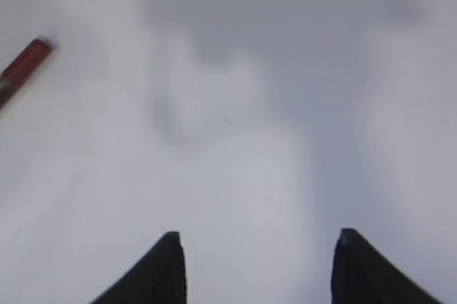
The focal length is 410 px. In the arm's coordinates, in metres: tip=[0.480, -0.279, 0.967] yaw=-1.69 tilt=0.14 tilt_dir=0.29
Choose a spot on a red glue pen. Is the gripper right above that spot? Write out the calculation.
Red glue pen: at (14, 74)
Where the gripper would land: (266, 118)
Error right in the image ≈ -0.163 m
Error up in the image ≈ 0.029 m
Image right, in the arm's axes = (cos(yaw), sin(yaw)) = (cos(-1.69), sin(-1.69)) = (-0.119, -0.993)
Image up, in the arm's axes = (-sin(yaw), cos(yaw)) = (0.993, -0.119)
Move = error right × image right + error up × image up = -0.163 × (-0.119, -0.993) + 0.029 × (0.993, -0.119) = (0.048, 0.158) m
New position = tip + move = (0.480, -0.279) + (0.048, 0.158) = (0.528, -0.121) m
Distance to move = √(0.048² + 0.158²) = 0.165 m
Lined up (within 0.02 m)? 0.165 ≥ 0.02, so no
